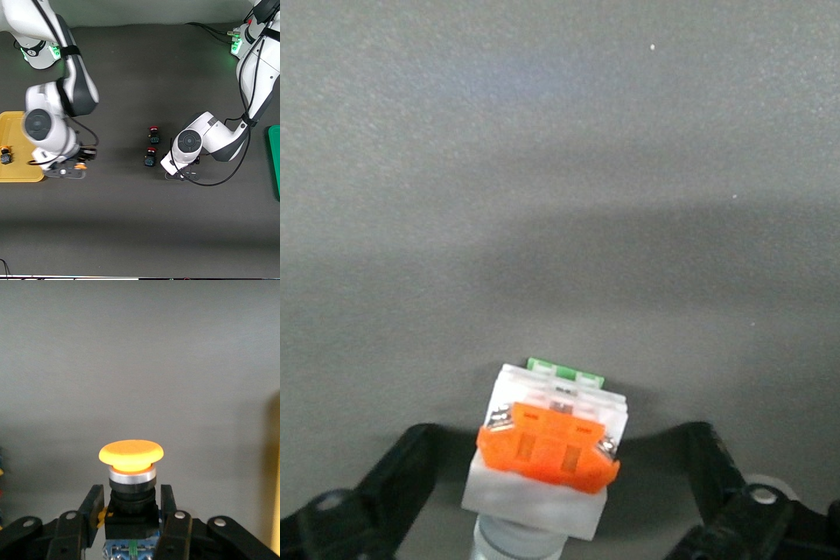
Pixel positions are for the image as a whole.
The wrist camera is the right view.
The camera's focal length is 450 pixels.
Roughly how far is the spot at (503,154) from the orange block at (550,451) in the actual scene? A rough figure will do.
8 cm.

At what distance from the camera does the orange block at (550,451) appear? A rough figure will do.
11 cm.

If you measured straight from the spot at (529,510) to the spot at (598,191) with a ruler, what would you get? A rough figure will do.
9 cm.

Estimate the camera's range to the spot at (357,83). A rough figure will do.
13 cm.

